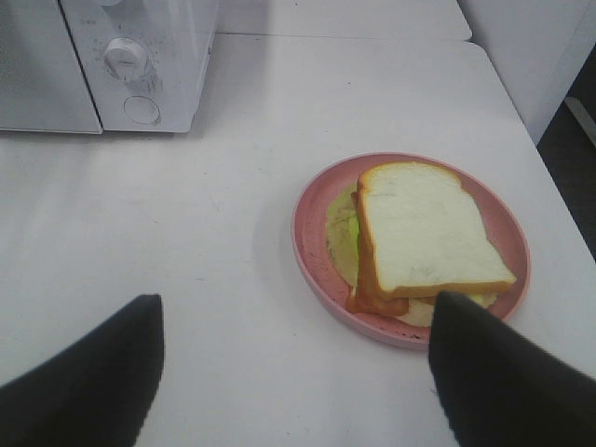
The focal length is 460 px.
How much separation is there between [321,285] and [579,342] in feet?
0.708

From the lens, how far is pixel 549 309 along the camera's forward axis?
405 millimetres

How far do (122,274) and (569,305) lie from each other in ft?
1.283

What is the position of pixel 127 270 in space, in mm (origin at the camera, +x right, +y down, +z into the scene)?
(-151, 58, 413)

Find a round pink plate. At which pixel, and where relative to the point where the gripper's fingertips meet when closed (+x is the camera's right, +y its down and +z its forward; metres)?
[309, 244], offset (0.011, 0.005, 0.304)

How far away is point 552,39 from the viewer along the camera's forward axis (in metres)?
0.528

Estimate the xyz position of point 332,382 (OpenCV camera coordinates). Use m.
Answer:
(0.027, 0.134, 0.354)

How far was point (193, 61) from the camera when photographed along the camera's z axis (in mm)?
518

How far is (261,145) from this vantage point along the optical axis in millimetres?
530

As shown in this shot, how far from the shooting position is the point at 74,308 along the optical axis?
387mm

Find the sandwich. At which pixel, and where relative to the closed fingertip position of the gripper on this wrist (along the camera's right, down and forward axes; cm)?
(424, 234), offset (10.4, -0.7, 26.4)

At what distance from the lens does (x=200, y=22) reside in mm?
552

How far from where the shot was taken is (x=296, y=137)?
0.542 meters

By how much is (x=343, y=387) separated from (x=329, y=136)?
0.293 m

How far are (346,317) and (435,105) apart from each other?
0.342 m

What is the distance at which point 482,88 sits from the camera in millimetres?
625

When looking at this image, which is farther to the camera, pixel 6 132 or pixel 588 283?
pixel 6 132

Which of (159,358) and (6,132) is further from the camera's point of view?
(6,132)

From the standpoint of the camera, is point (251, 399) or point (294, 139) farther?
point (294, 139)
